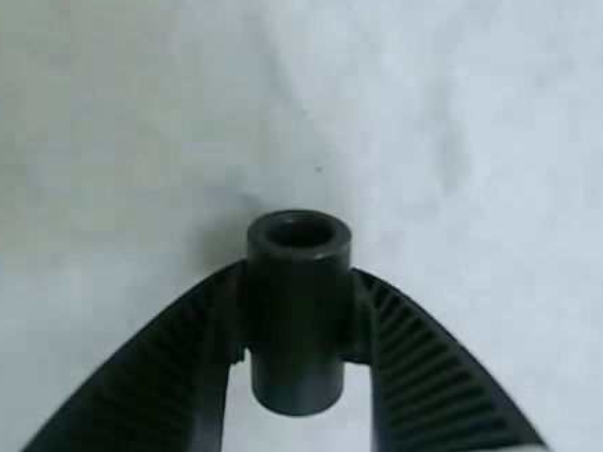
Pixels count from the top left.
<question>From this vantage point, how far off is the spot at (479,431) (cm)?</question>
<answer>~8.6 centimetres.</answer>
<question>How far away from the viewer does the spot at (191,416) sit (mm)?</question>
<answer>~91 millimetres.</answer>
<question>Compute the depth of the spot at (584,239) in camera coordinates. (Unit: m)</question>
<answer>~0.131 metres.</answer>
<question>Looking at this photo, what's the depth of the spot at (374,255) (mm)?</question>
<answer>~133 millimetres.</answer>
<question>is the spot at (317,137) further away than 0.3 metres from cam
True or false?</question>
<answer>False.</answer>
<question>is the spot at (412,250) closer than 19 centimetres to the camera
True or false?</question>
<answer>True.</answer>
